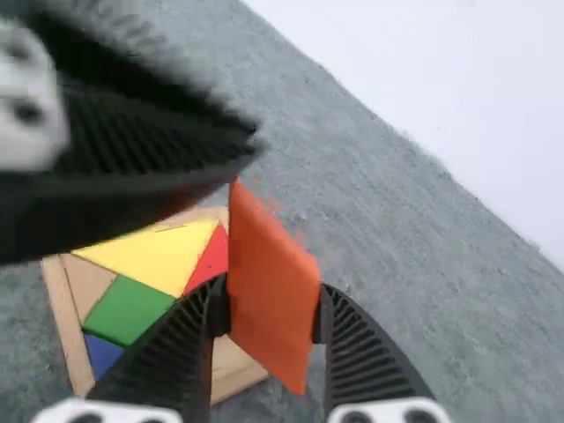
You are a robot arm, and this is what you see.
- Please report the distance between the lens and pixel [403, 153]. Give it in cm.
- 41.7 centimetres
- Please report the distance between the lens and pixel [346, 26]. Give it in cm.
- 43.6 centimetres
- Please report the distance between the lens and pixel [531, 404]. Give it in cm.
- 28.9 centimetres
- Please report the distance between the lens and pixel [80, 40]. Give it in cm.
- 8.8 centimetres
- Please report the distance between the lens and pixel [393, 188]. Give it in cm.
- 37.8 centimetres
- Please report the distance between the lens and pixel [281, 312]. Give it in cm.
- 12.1 centimetres
